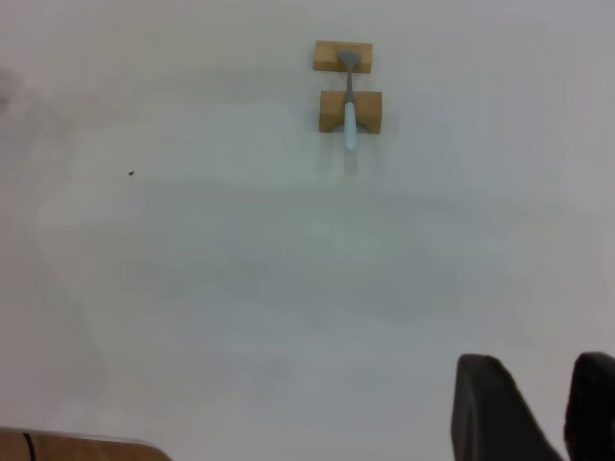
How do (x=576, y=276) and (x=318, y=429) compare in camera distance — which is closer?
(x=318, y=429)

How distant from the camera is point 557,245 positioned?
0.52 meters

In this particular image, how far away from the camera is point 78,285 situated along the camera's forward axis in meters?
0.49

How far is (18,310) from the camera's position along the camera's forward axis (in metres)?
0.48

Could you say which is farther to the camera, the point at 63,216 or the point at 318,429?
the point at 63,216

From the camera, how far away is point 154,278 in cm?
50.0

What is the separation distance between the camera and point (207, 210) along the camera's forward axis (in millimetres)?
534

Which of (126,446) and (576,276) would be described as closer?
(126,446)

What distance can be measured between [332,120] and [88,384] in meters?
0.32

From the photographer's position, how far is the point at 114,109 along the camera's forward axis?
59.0cm

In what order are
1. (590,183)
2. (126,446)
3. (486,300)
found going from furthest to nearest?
(590,183) → (486,300) → (126,446)

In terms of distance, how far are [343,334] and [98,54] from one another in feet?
1.31

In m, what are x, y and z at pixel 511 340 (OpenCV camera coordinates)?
(0.170, 0.085, 0.478)

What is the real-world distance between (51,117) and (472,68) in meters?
0.43

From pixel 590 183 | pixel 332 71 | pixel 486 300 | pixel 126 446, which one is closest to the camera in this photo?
pixel 126 446

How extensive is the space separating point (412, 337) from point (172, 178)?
0.26 meters

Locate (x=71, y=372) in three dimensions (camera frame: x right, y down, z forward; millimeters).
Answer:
(-180, 107, 459)

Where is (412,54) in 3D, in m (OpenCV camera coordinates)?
(0.119, -0.196, 0.635)

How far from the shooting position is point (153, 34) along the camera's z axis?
25.34 inches

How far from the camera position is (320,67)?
619 mm

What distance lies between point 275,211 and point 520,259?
220mm

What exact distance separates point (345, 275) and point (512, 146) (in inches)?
8.64

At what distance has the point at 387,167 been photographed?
56.1 centimetres
